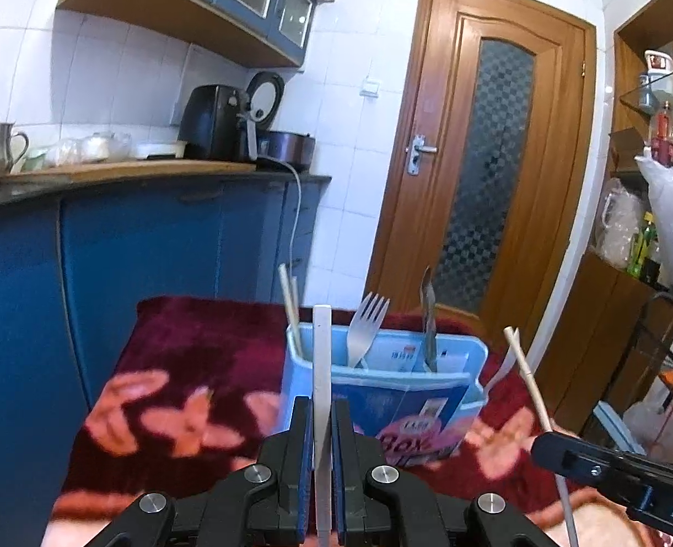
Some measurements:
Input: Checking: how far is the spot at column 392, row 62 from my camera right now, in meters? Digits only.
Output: 1.33
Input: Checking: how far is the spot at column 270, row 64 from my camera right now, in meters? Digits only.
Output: 1.41
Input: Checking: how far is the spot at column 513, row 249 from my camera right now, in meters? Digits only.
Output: 1.38
